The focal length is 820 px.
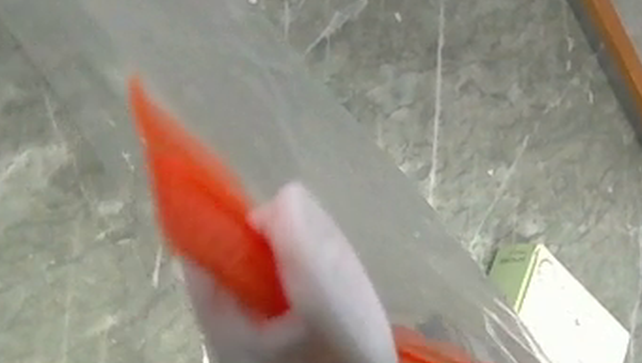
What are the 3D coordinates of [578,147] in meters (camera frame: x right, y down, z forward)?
(0.178, -0.024, 0.544)

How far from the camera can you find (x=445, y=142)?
0.460 metres

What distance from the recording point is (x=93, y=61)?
336 millimetres

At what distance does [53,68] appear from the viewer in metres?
0.328

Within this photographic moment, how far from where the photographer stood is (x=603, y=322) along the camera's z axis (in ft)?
1.584

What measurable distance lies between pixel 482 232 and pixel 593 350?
101 millimetres

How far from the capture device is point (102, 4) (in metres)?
0.342

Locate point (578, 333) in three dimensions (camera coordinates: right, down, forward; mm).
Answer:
(154, 91, 465)

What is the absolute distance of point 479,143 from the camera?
0.479m

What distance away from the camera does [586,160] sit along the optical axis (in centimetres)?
54.9

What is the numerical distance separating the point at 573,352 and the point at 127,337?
0.261m

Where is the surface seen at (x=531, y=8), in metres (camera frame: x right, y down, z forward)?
(0.139, -0.113, 0.525)

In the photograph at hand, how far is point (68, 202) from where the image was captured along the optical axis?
32.5 centimetres

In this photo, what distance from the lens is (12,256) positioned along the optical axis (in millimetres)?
310
